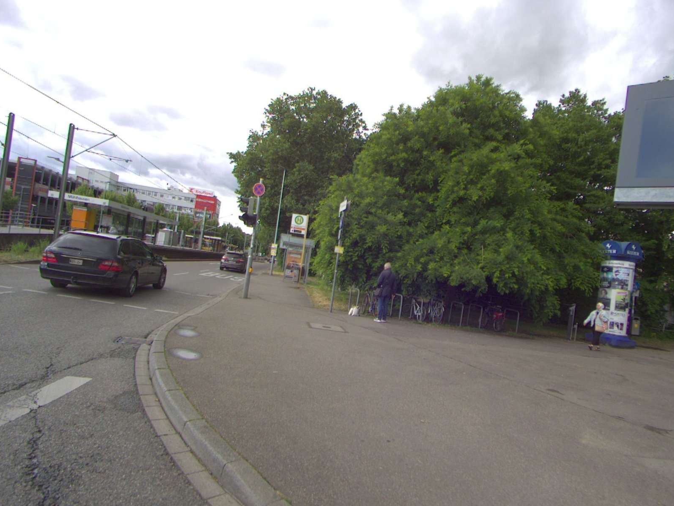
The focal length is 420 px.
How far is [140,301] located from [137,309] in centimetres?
143

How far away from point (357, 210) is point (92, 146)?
19140mm

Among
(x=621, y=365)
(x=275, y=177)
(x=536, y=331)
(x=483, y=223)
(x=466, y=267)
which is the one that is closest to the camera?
(x=621, y=365)

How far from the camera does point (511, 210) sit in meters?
15.4

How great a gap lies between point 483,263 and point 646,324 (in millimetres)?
14624

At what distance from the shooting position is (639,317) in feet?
63.9

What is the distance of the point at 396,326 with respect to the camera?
11.9m

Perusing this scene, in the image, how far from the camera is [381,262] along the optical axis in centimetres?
1502

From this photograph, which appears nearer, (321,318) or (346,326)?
(346,326)

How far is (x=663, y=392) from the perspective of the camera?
25.6ft

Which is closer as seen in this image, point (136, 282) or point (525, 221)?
point (136, 282)

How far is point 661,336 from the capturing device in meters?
21.4

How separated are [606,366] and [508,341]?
8.99ft

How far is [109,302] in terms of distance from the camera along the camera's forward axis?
376 inches

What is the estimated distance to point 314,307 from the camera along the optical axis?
1455 centimetres

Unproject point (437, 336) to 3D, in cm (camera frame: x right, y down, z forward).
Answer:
(270, 216, 1100)

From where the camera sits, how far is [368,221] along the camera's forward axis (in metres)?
15.6

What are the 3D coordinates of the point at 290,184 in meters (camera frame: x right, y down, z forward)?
(-4.81, -7.02, 44.63)

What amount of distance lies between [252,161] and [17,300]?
41.1 meters

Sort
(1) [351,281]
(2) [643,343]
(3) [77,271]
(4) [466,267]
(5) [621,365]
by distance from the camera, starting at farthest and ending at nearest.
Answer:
(2) [643,343] > (1) [351,281] > (4) [466,267] > (5) [621,365] > (3) [77,271]

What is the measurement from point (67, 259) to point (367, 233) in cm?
908

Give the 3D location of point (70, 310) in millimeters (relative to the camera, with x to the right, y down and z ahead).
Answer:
(-4974, 1052, 8025)

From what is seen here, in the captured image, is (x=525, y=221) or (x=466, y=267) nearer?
(x=466, y=267)
